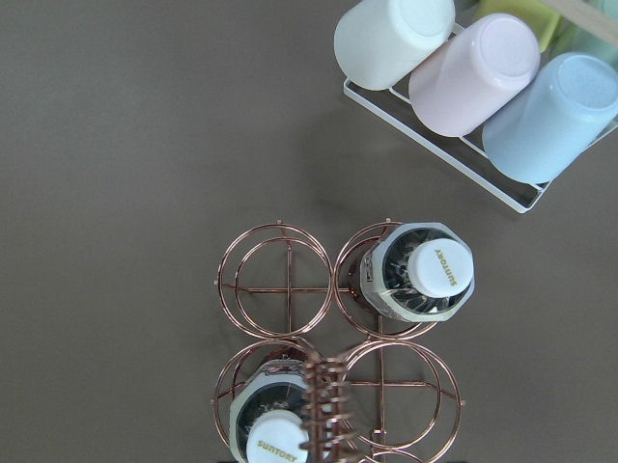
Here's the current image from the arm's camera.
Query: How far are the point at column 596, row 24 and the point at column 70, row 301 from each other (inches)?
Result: About 20.1 in.
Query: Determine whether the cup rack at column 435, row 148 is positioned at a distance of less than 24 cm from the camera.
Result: no
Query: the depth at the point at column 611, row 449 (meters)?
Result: That's 0.396 m.
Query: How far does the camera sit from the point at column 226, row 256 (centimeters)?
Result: The camera is 44.8 cm from the point at column 226, row 256.
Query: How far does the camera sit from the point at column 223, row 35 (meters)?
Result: 0.507 m or so.
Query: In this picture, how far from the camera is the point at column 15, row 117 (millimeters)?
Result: The camera is 499 mm from the point at column 15, row 117.
